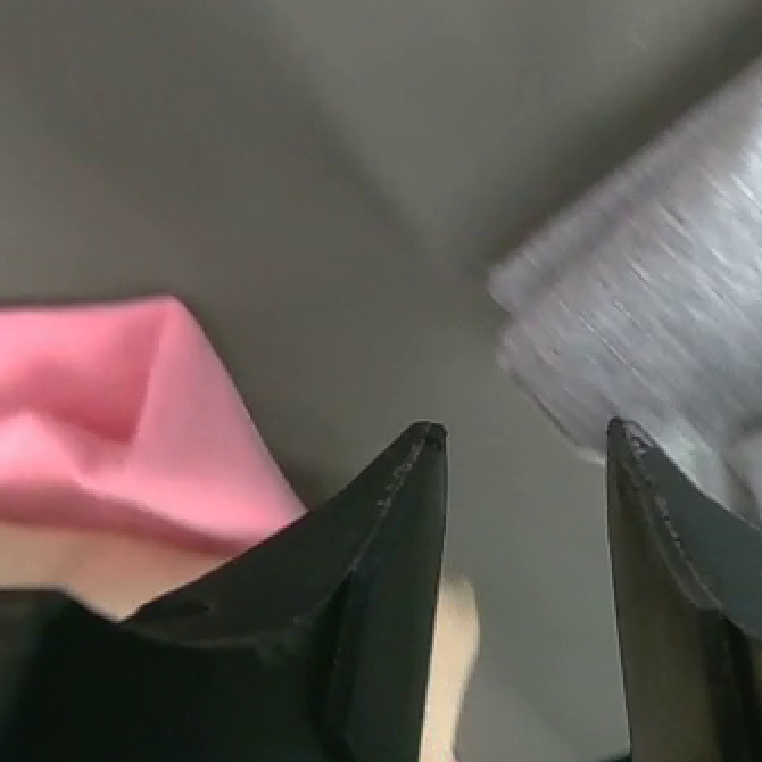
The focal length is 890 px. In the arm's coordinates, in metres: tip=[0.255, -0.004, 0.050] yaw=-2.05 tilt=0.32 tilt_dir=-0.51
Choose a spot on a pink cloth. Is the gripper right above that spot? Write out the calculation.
Pink cloth: at (98, 417)
Where the gripper would land: (522, 336)
Offset right in the image ~ -0.084 m
Offset up in the image ~ -0.012 m
Image right, in the arm's axes = (cos(yaw), sin(yaw)) = (cos(-2.05), sin(-2.05)) = (-0.461, -0.887)
Image up, in the arm's axes = (-sin(yaw), cos(yaw)) = (0.887, -0.461)
Move = offset right * image right + offset up * image up = -0.084 * (-0.461, -0.887) + (-0.012) * (0.887, -0.461) = (0.028, 0.080) m
Target = tip + move = (0.255, -0.004) + (0.028, 0.080) = (0.283, 0.076) m
Length of the move = sqrt(0.028**2 + 0.080**2) = 0.085 m
Lined up (within 0.02 m)? 0.085 >= 0.02, so no
